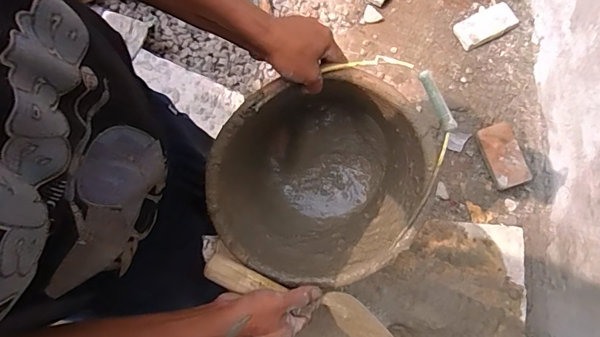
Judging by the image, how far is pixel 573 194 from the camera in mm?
1018

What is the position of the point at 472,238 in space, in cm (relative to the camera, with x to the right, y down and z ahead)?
(52.5, 21.2, 120.4)

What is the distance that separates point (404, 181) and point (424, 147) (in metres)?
0.084

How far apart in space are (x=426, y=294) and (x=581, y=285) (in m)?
0.404

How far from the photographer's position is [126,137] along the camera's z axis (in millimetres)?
350

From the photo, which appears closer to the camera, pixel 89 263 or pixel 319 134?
pixel 89 263

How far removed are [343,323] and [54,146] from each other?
1.283ft

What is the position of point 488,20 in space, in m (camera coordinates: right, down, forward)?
(0.634, -0.499, 1.333)

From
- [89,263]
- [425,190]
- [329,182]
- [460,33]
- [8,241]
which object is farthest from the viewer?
[460,33]

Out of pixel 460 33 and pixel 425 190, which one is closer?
pixel 425 190

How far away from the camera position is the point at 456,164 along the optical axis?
1.289 meters

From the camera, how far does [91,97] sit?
11.72 inches

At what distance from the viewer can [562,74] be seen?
1.090m

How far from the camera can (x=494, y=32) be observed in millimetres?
1315

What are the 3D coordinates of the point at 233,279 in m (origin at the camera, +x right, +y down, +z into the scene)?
(-0.080, 0.137, 0.511)

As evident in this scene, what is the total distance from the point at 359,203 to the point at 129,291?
0.364m

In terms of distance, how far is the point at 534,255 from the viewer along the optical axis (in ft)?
3.775

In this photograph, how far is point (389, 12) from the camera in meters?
1.403

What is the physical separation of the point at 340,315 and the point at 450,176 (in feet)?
2.973

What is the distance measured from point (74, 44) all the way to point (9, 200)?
0.102 metres

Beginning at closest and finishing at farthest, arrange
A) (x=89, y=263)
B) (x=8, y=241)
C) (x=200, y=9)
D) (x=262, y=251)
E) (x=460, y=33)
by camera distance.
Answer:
1. (x=8, y=241)
2. (x=89, y=263)
3. (x=200, y=9)
4. (x=262, y=251)
5. (x=460, y=33)

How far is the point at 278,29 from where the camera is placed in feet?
1.359
